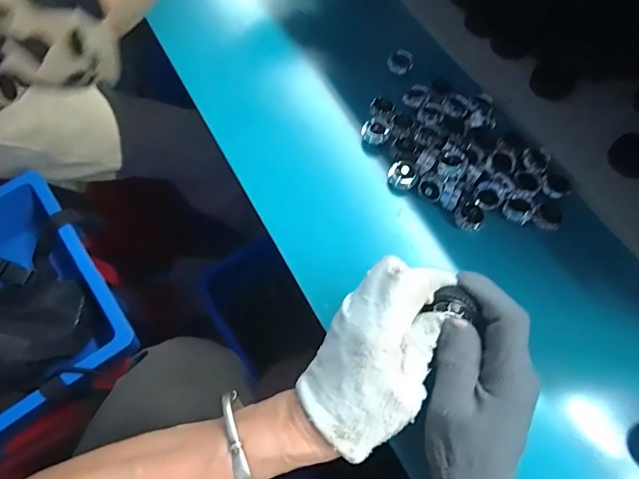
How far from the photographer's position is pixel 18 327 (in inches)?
20.72

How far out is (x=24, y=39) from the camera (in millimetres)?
350

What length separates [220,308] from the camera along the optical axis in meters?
0.70

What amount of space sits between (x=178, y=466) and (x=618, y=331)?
14.88 inches

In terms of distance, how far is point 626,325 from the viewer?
375mm

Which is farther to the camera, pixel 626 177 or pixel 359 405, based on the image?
pixel 626 177

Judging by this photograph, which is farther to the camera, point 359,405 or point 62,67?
point 62,67

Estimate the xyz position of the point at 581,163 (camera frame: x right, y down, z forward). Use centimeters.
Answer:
(23.1, -6.7, 37.4)

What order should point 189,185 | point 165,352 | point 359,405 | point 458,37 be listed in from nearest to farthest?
point 359,405 → point 165,352 → point 458,37 → point 189,185

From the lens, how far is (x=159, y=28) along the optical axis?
0.46 metres

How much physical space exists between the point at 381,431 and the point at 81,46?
1.288 ft

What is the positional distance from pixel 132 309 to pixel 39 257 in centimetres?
33.2

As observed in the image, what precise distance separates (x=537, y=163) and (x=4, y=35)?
0.45 metres

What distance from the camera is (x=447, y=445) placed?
0.789ft

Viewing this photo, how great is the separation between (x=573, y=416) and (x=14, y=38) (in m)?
0.62

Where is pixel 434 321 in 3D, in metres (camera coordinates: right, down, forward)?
(0.069, 0.049, 0.253)

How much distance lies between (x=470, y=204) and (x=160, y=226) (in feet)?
2.36

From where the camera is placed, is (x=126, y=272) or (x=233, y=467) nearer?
(x=233, y=467)

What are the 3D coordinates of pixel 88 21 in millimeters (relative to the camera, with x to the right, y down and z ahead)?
(-197, -186, 364)

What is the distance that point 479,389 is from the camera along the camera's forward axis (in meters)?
0.24

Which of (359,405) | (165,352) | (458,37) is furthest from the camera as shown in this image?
(458,37)

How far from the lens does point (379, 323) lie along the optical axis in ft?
0.79

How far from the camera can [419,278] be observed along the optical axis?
255 mm
